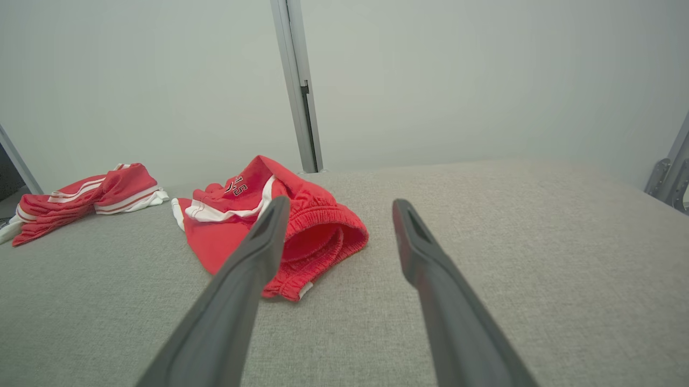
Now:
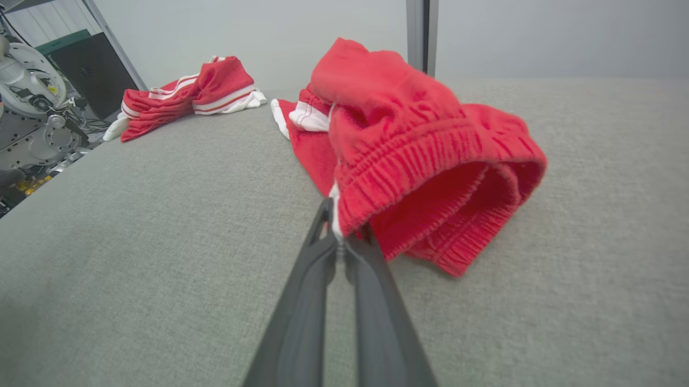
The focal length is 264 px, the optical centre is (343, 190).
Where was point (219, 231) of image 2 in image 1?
[117, 315]
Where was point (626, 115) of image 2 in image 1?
[414, 193]
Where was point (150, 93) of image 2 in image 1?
[50, 197]
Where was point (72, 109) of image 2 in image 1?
out of view
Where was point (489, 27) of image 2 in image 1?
[354, 130]
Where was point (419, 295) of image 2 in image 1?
[266, 330]
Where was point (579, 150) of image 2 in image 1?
[380, 219]
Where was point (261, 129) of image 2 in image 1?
[161, 224]
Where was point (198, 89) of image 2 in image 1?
[102, 193]
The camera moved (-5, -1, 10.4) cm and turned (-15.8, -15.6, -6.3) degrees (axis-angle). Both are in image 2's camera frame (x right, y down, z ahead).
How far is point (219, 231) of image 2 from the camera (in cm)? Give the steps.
In image 1: (117, 315)
Lens distortion: too large to triangulate
Depth by eye ≈ 20.7 cm
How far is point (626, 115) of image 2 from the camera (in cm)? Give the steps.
In image 1: (414, 193)
Lens distortion: too large to triangulate
Depth by eye ≈ 22.3 cm
